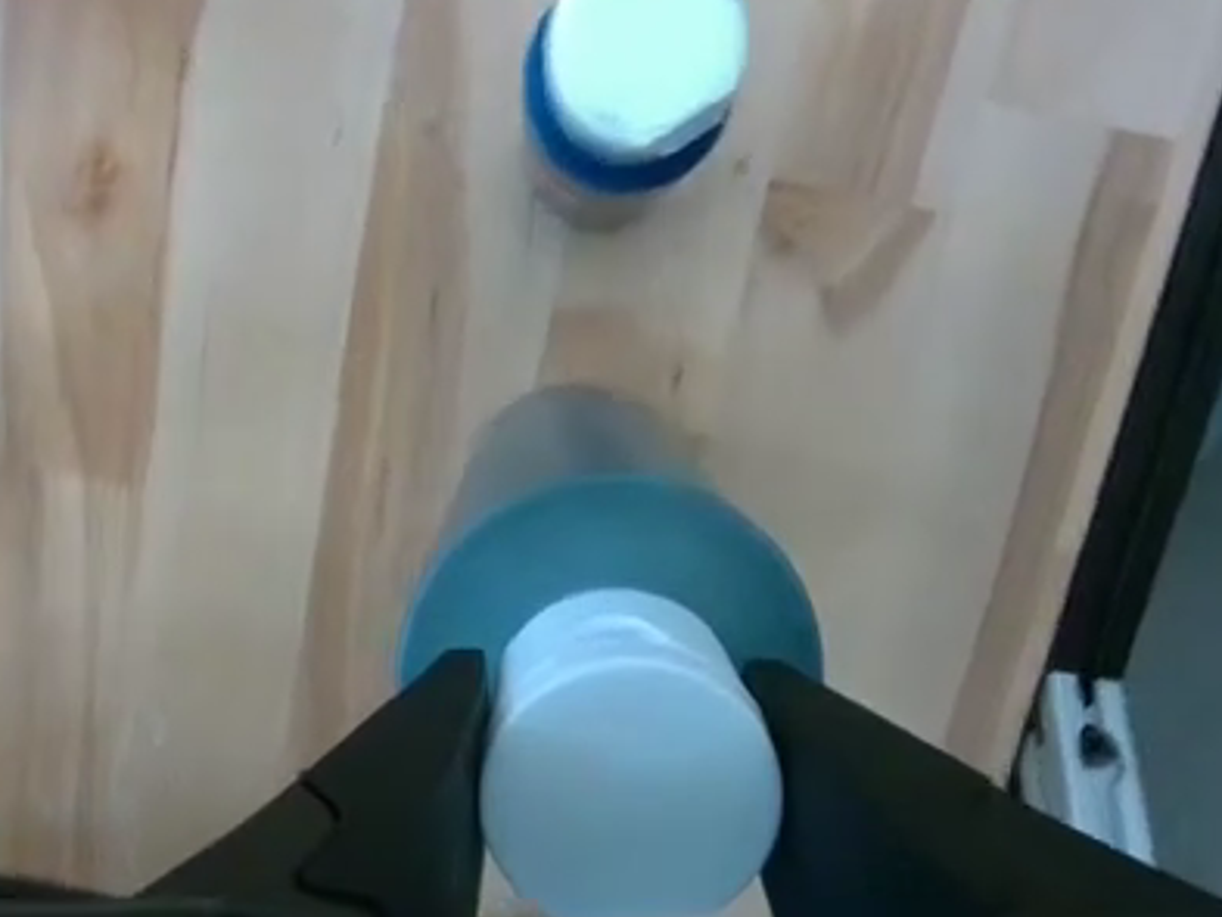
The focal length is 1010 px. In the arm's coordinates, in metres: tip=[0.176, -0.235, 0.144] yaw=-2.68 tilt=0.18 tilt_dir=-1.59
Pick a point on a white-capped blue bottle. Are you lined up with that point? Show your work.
White-capped blue bottle: pixel (642, 35)
Spot straight below the gripper: (615, 697)
Offset right in the image ~ 0.009 m
Offset up in the image ~ 0.077 m
Image right, in the arm's axes = (cos(yaw), sin(yaw)) = (cos(-2.68), sin(-2.68)) = (-0.895, -0.445)
Image up, in the arm's axes = (-sin(yaw), cos(yaw)) = (0.445, -0.895)
Move = offset right * image right + offset up * image up = 0.009 * (-0.895, -0.445) + 0.077 * (0.445, -0.895) = (0.026, -0.073) m
New position = tip + move = (0.176, -0.235) + (0.026, -0.073) = (0.202, -0.308) m
Length of the move = sqrt(0.026**2 + (-0.073)**2) = 0.077 m
Lined up (within 0.02 m)? 0.077 >= 0.02, so no
